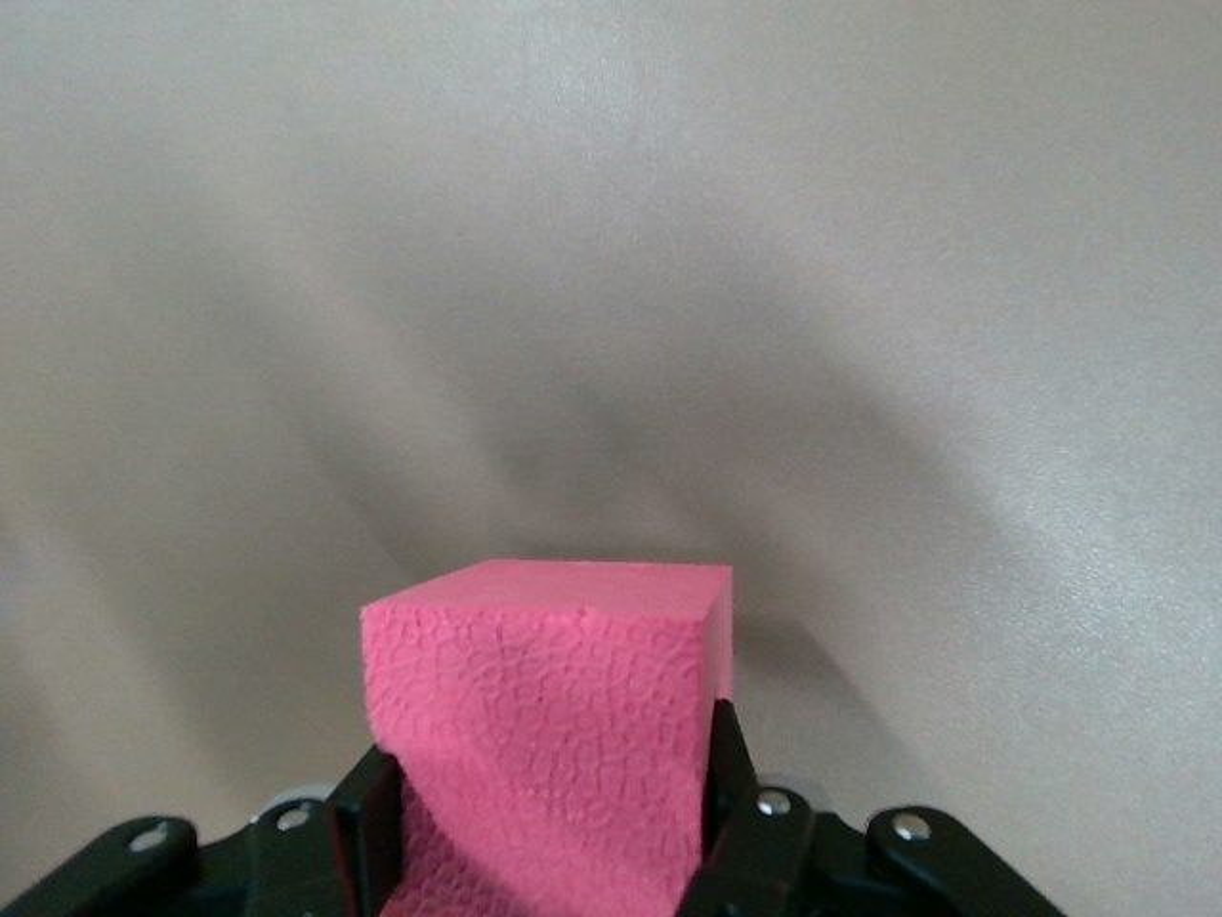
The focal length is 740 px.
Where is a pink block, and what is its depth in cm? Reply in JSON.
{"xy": [541, 692], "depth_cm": 12.4}
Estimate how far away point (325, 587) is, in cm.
24.9
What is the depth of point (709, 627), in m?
0.130
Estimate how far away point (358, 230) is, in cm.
24.3
